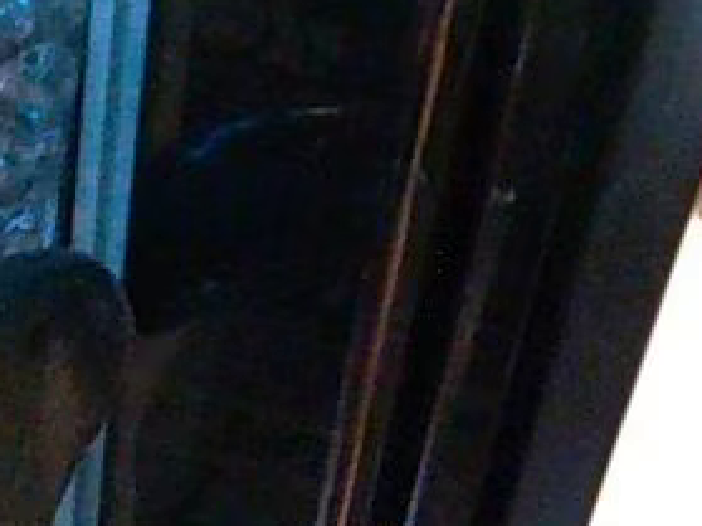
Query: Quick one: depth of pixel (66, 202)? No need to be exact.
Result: Depth: 10 cm.
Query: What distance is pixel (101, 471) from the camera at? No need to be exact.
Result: Depth: 12 cm.
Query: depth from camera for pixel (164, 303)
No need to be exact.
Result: Approximately 11 cm.
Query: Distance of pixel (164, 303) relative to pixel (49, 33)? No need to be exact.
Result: Straight line: 3 cm.
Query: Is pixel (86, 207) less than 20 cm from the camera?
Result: yes
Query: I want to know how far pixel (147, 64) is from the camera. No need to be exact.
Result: Pixel (147, 64) sits about 10 cm away.
